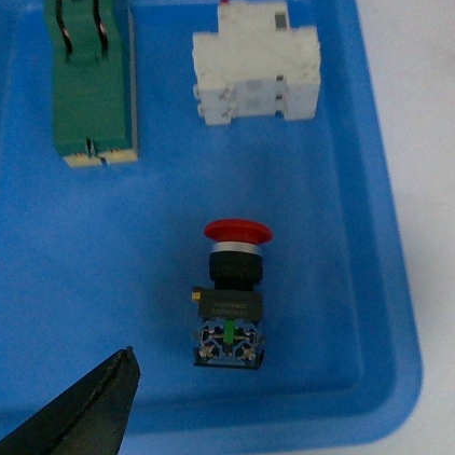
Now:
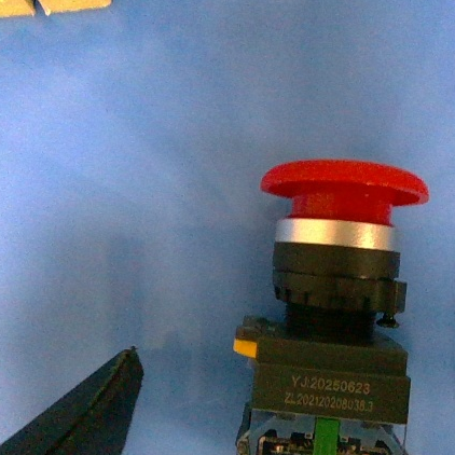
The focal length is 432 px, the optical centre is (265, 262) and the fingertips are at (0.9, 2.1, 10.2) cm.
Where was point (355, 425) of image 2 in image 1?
[240, 321]
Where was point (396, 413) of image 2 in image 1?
[256, 315]
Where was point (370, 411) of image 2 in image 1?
[246, 315]
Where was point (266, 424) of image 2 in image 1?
[204, 323]
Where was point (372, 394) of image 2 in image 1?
[247, 308]
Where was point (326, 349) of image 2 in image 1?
[228, 292]
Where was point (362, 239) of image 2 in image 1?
[244, 249]
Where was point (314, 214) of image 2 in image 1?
[225, 239]
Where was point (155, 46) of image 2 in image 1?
[157, 176]
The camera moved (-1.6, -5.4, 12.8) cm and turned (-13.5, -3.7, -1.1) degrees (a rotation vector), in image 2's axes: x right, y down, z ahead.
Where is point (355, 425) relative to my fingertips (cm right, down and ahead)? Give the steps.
Same point in image 1: (240, 321)
Lens distortion: small
With the camera's turn undone = (240, 321) rotated by (13.5, 3.7, 1.1) degrees = (268, 218)
Disparity in y = 218 - 425 = -207 px
Pixels from centre = 218 - 262 = -44 px
Depth = (focal length * move down - pixels from centre * move ahead) / disparity = (432 * (-5.4) - (-44) * 12.8) / (-207) = (-2332.8 - (-563.2)) / (-207) = -1769.6 / (-207) = 8.5 cm
Right of the camera = (x - centre x) * depth / focal length = (355 - 265) * 8.5 / 432 = 1.8 cm
Down from the camera = (y - centre y) * depth / focal length = (425 - 262) * 8.5 / 432 = 3.2 cm
Offset = (right, down, depth) - fingertips = (1.8, 3.2, 8.5) - (0.9, 2.1, 10.2) = (0.9, 1.1, -1.7) cm
Between the fingers? yes
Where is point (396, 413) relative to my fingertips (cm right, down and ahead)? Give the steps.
Same point in image 1: (256, 315)
Lens distortion: small
With the camera's turn undone = (256, 315) rotated by (13.5, 3.7, 1.1) degrees = (284, 213)
Disparity in y = 213 - 413 = -200 px
Pixels from centre = 213 - 262 = -49 px
Depth = (focal length * move down - pixels from centre * move ahead) / disparity = (432 * (-5.4) - (-49) * 12.8) / (-200) = (-2332.8 - (-627.2)) / (-200) = -1705.6 / (-200) = 8.5 cm
Right of the camera = (x - centre x) * depth / focal length = (396 - 265) * 8.5 / 432 = 2.6 cm
Down from the camera = (y - centre y) * depth / focal length = (413 - 262) * 8.5 / 432 = 3.0 cm
Offset = (right, down, depth) - fingertips = (2.6, 3.0, 8.5) - (0.9, 2.1, 10.2) = (1.7, 0.9, -1.7) cm
Between the fingers? yes
